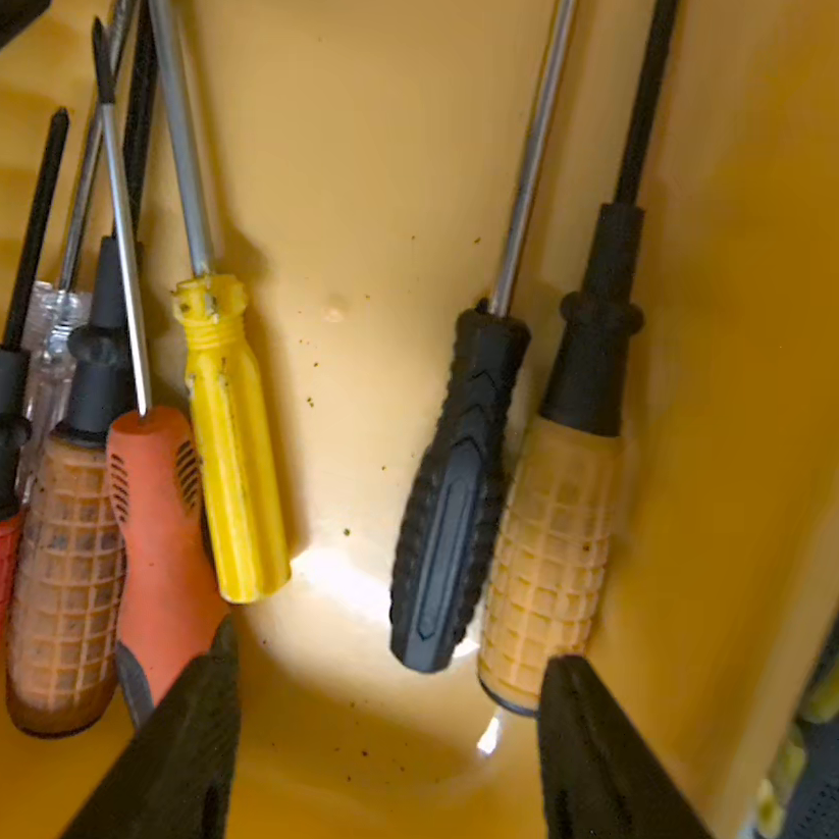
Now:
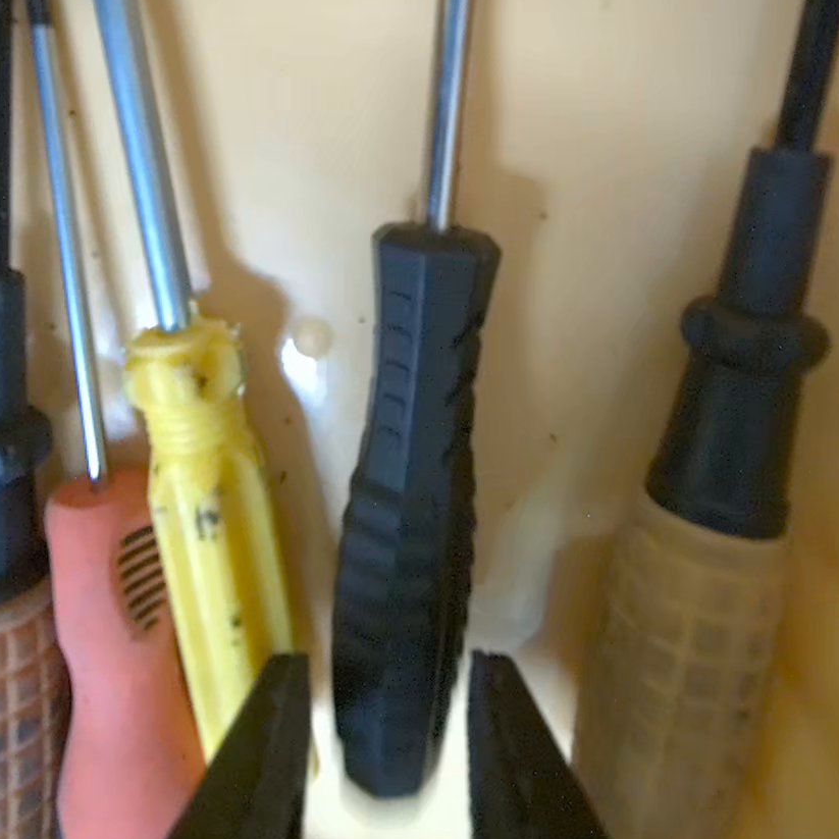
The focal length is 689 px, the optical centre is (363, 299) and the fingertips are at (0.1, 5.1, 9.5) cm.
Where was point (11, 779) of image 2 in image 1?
[94, 574]
